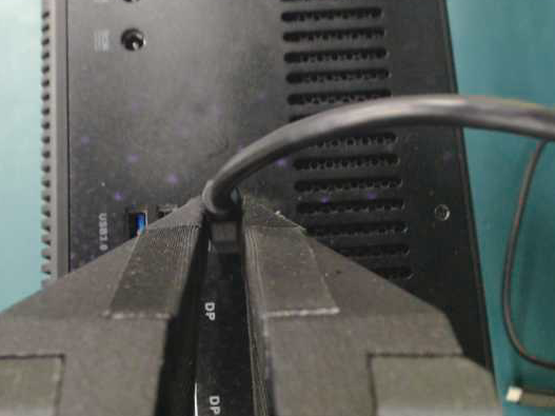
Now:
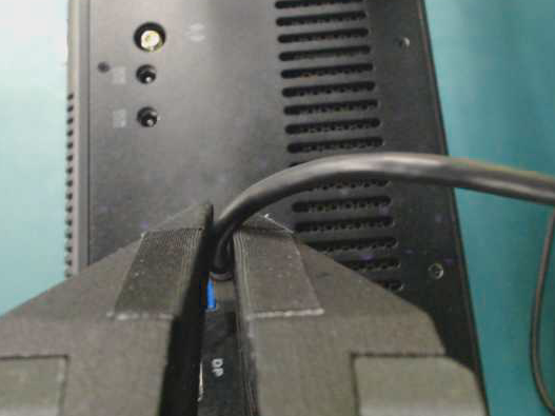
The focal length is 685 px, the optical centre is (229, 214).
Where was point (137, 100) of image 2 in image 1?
[121, 20]
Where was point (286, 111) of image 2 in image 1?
[286, 37]
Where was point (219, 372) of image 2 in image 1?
[211, 316]
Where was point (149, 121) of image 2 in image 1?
[134, 44]
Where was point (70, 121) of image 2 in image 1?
[45, 42]
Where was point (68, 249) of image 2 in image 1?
[46, 183]
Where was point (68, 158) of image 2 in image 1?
[45, 83]
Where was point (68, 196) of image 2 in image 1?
[45, 125]
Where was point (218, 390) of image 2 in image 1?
[209, 333]
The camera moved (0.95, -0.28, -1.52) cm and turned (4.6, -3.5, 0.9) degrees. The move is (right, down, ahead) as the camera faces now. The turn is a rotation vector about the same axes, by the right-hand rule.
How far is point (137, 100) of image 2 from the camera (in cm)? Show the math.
In image 1: (121, 20)
Lens distortion: small
With the camera's turn undone = (121, 20) rotated by (-4.6, 3.5, -0.9) degrees = (163, 81)
Parallax in x = 163 - 137 = 26 px
Pixels from centre = 163 - 229 = -66 px
Depth = (focal length * move right - pixels from centre * move ahead) / parallax = (685 * 0.95 - (-66) * (-1.52)) / 26 = (650.75 - 100.32) / 26 = 550.43 / 26 = 21.2 cm
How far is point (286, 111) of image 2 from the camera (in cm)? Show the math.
In image 1: (286, 37)
Lens distortion: small
With the camera's turn undone = (286, 37) rotated by (-4.6, 3.5, -0.9) degrees = (325, 92)
Parallax in x = 325 - 286 = 39 px
Pixels from centre = 325 - 229 = 96 px
Depth = (focal length * move right - pixels from centre * move ahead) / parallax = (685 * 0.95 - 96 * (-1.52)) / 39 = (650.75 - (-145.92)) / 39 = 796.67 / 39 = 20.4 cm
